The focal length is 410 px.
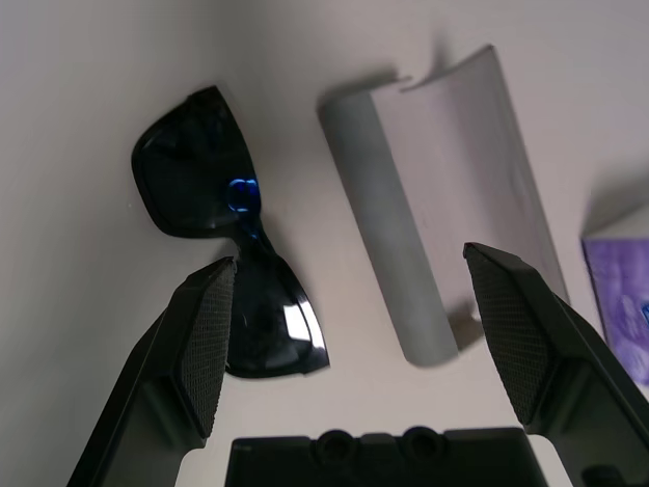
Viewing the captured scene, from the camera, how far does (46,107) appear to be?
0.185m

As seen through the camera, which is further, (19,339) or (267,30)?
(267,30)

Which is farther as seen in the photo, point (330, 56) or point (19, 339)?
point (330, 56)

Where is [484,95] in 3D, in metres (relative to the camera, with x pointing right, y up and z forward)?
(0.098, 0.091, 0.251)

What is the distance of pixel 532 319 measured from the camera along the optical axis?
0.086 metres

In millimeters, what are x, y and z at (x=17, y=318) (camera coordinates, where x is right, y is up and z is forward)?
(-136, -33, 177)

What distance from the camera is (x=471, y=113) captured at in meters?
0.262

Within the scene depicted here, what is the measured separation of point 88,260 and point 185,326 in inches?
5.10

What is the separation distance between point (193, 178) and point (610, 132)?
32.8cm

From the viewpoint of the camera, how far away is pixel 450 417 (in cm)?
26.6

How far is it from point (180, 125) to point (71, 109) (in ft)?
0.163

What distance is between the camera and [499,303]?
0.104m

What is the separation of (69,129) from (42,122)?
0.011 meters

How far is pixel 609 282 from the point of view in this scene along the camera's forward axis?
0.300m

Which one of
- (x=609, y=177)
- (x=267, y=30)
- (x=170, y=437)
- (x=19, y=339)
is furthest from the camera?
(x=609, y=177)

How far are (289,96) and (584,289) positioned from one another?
26.4 centimetres

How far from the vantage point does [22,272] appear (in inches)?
7.06

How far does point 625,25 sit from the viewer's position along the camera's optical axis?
0.342 meters

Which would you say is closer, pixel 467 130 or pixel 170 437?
pixel 170 437

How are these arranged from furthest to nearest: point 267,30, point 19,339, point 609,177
1. point 609,177
2. point 267,30
3. point 19,339

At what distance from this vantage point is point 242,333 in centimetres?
21.3

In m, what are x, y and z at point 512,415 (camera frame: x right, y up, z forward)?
(0.133, -0.122, 0.287)

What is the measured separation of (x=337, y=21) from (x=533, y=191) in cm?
15.4
